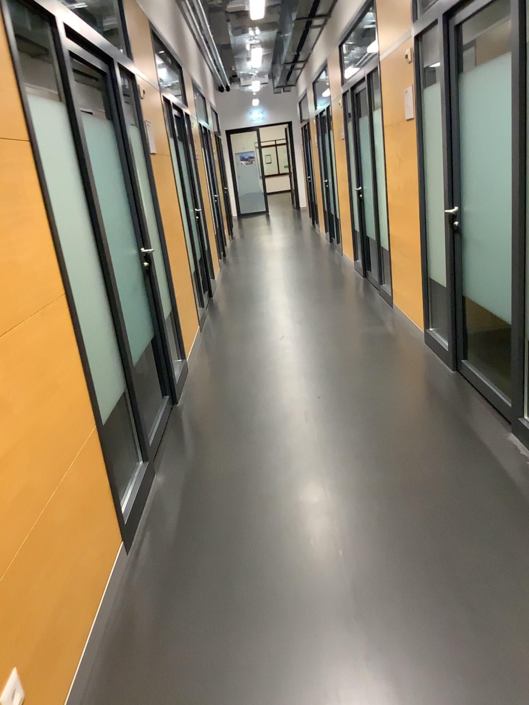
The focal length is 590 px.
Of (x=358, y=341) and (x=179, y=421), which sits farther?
(x=358, y=341)

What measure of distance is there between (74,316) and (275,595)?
3.95 ft

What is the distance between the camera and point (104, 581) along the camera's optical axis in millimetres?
2057

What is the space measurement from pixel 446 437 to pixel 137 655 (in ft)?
5.82

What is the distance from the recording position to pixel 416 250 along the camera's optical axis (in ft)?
14.2

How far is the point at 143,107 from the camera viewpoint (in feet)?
12.9

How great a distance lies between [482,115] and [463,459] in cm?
166

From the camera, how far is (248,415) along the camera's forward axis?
11.4 feet

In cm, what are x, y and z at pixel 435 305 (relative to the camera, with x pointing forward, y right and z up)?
(397, 117, 26)

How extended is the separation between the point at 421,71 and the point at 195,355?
2586 millimetres

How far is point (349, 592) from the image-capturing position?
6.49ft

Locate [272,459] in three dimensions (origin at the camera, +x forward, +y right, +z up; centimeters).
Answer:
(293, 5, -57)

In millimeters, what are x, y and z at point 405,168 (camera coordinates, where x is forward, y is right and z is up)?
(4305, 1040, 1298)

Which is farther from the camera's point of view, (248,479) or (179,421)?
(179,421)

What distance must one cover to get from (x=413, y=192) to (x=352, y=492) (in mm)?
2506

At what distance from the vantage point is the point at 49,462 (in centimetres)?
173

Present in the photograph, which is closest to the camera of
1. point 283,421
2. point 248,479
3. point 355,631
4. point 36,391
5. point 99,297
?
point 36,391

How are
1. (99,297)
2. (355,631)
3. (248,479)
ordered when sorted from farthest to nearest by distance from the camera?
(248,479) > (99,297) > (355,631)

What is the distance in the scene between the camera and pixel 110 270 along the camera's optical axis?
2.64 meters

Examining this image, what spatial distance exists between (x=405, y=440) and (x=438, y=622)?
121 cm

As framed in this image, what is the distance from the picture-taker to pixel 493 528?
2195 millimetres

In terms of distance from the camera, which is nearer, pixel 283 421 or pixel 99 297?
pixel 99 297

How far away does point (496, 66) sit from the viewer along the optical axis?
8.52 feet
